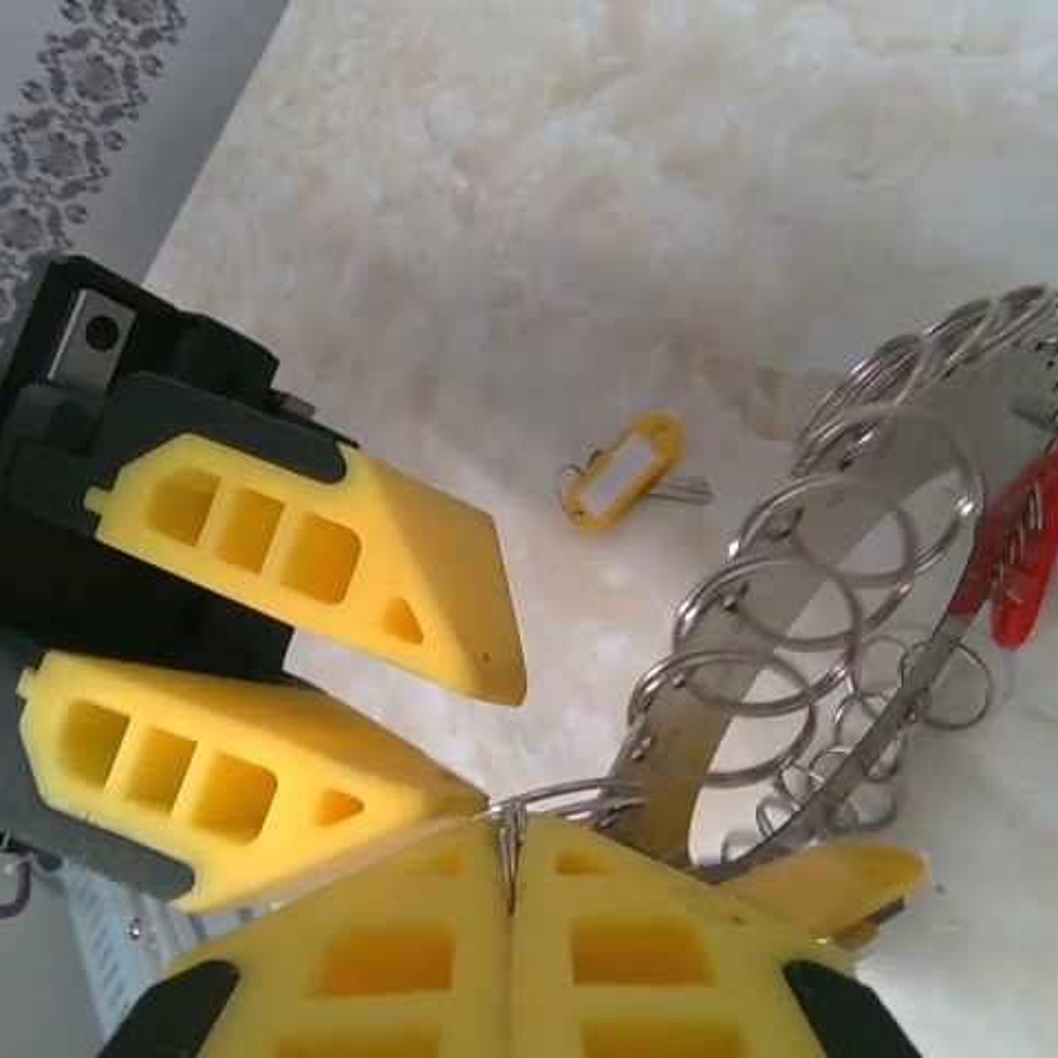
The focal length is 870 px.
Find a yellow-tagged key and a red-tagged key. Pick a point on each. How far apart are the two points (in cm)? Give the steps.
Yellow-tagged key: at (644, 452), depth ≈ 29.0 cm
Red-tagged key: at (1026, 583), depth ≈ 19.6 cm
Gap in the image plane ≈ 8.2 cm
Depth gap = 29.0 - 19.6 = 9.4 cm
Straight-line distance = √(gap in the image plane² + depth gap²) = √(8.2² + 9.4²) = 12.5 cm
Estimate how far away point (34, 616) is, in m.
0.140
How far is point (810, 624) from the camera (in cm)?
23.8
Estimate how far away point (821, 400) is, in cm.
25.7
